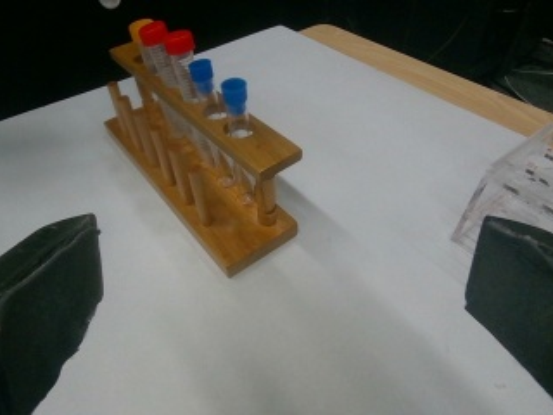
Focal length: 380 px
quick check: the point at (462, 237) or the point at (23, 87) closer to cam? Pretty sure it's the point at (462, 237).
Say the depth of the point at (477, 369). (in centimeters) Its depth is about 23.4 cm.
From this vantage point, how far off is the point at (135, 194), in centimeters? Depth: 33.7 cm.
